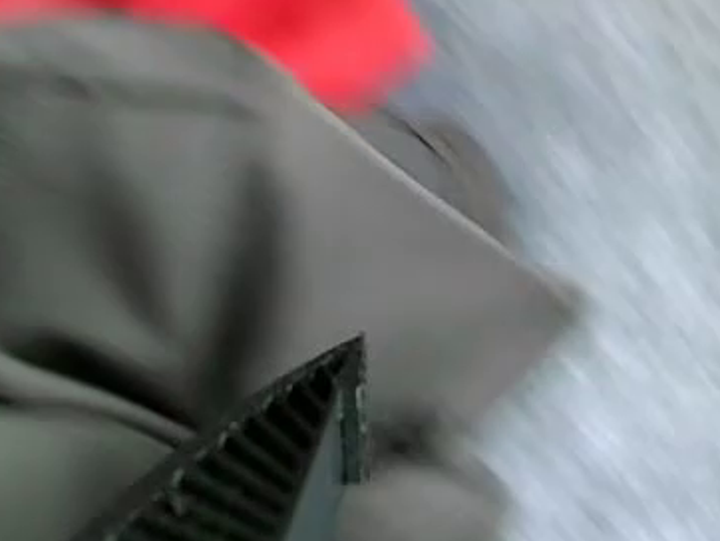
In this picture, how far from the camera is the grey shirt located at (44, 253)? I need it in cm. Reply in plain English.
Along the camera's viewing axis, the grey shirt located at (44, 253) is 17.1cm out.
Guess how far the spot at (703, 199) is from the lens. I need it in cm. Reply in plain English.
From the viewpoint of this photo, the spot at (703, 199) is 20.7cm away.
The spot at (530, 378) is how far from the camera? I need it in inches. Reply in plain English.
The spot at (530, 378) is at a depth of 7.6in.
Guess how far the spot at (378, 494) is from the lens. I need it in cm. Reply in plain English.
The spot at (378, 494) lies at roughly 17.8cm from the camera.
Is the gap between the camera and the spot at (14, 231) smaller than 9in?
yes
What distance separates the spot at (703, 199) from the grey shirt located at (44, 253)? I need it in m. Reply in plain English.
The direct distance between the spot at (703, 199) and the grey shirt located at (44, 253) works out to 0.143m.
